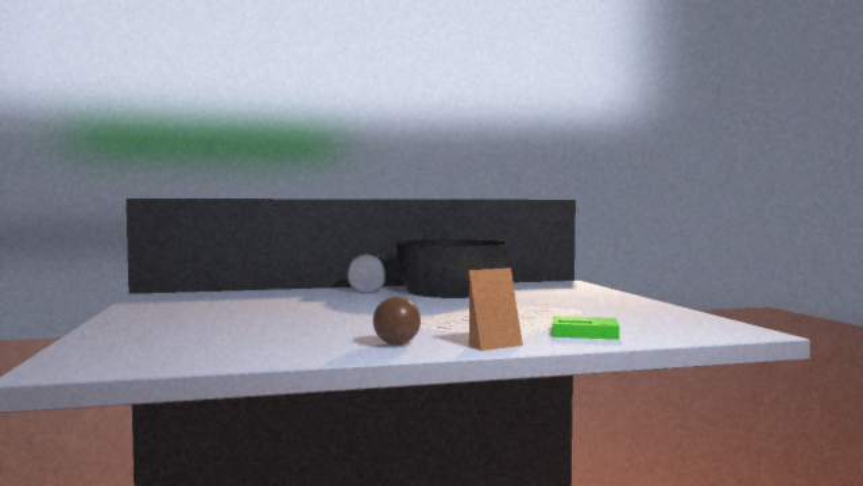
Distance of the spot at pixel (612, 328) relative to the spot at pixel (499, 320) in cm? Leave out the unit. 18
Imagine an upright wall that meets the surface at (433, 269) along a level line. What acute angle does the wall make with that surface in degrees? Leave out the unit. 10
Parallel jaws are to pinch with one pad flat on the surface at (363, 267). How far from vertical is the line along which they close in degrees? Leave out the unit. 90
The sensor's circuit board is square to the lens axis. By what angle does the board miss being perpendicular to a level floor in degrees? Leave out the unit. 4
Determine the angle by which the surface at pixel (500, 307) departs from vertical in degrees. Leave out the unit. 16
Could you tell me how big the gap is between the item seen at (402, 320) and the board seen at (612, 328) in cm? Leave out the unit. 20
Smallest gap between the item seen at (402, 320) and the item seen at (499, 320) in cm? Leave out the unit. 7
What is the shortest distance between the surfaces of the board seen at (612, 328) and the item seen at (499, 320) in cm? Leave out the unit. 7
